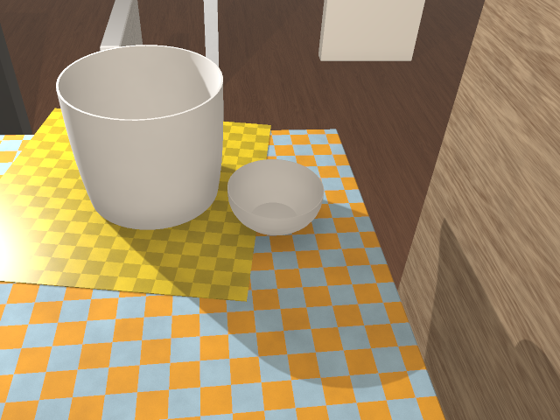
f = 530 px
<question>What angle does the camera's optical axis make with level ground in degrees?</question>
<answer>40</answer>
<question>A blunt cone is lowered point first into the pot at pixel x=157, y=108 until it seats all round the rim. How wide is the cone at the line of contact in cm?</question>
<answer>19.6</answer>
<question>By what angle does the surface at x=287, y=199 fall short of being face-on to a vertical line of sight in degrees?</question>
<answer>36</answer>
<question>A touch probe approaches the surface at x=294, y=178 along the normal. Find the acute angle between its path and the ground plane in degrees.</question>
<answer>19</answer>
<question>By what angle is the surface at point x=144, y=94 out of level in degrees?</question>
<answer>88</answer>
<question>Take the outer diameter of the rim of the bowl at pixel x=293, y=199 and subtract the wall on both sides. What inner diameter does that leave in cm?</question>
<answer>12.4</answer>
